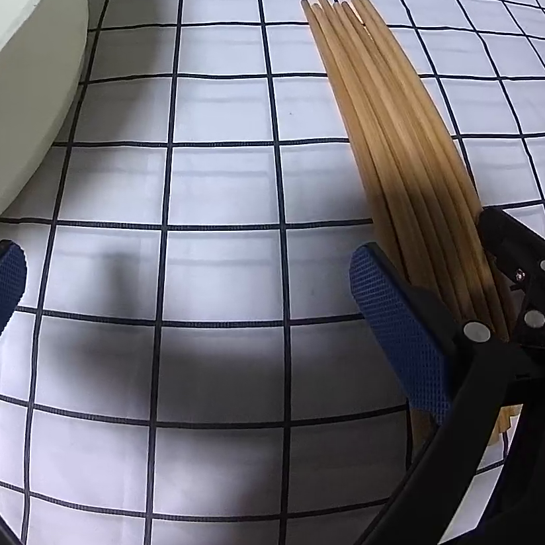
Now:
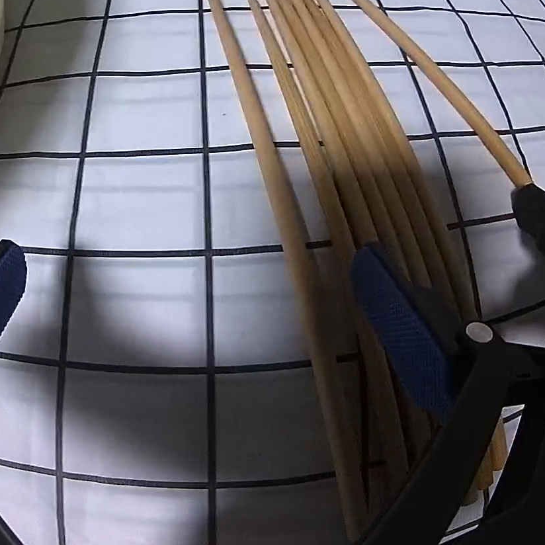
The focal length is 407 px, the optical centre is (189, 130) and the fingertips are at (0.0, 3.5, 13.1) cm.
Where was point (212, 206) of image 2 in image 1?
[285, 189]
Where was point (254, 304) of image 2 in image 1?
[323, 268]
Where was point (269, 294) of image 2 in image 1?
[335, 259]
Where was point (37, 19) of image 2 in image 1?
[113, 23]
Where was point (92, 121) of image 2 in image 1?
[177, 116]
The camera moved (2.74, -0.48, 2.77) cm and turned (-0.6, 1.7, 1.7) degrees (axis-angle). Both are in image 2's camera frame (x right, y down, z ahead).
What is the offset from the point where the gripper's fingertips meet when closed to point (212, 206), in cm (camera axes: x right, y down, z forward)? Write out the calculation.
Match in image 1: (285, 189)
Lens distortion: small
With the camera's turn undone = (285, 189) rotated by (0.6, -1.7, -1.7) degrees = (274, 182)
Disparity in x = 274 - 212 = 62 px
Pixels from centre = 274 - 189 = 85 px
Depth = (focal length * move right - pixels from centre * move ahead) / disparity = (407 * 2.74 - 85 * 2.77) / 62 = (1115.18 - 235.45) / 62 = 879.73 / 62 = 14.2 cm
Right of the camera = (x - centre x) * depth / focal length = (212 - 189) * 14.2 / 407 = 0.8 cm
Down from the camera = (y - centre y) * depth / focal length = (206 - 130) * 14.2 / 407 = 2.7 cm
From the fingertips = (right, down, depth) - fingertips = (0.8, 2.7, 14.2) - (0.0, 3.5, 13.1) = (0.8, -0.8, 1.1) cm
Between the fingers? maybe
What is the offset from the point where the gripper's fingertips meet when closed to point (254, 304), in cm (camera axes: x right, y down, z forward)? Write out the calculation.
Match in image 1: (323, 268)
Lens distortion: too large to triangulate
Depth ~ 11.8 cm
Right of the camera ~ 2.1 cm
Down from the camera ~ 5.4 cm
From the fingertips = (right, down, depth) - fingertips = (2.1, 5.4, 11.8) - (0.0, 3.5, 13.1) = (2.1, 1.9, -1.3) cm
Between the fingers? maybe
